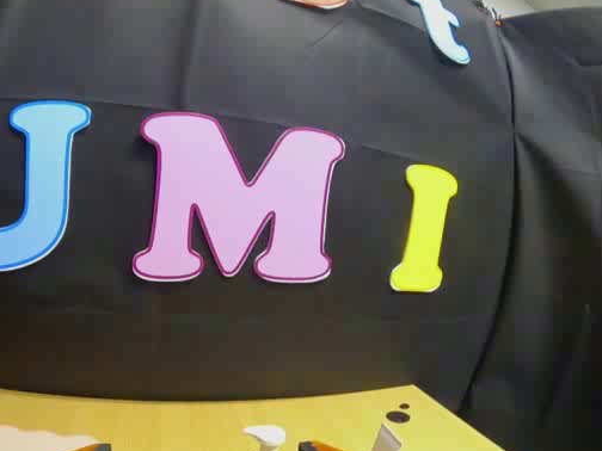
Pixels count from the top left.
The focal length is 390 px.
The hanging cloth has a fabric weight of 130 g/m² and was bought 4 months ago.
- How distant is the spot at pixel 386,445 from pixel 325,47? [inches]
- 29.5 inches
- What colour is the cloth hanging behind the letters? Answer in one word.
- Black
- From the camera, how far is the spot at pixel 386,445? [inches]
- 16.3 inches
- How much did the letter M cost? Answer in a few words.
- Can't tell from the photo.
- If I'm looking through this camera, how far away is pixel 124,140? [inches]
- 21.9 inches
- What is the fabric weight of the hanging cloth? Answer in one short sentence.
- The hanging cloth has a fabric weight of 130 g/m².
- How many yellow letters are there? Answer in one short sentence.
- There is one yellow letter.
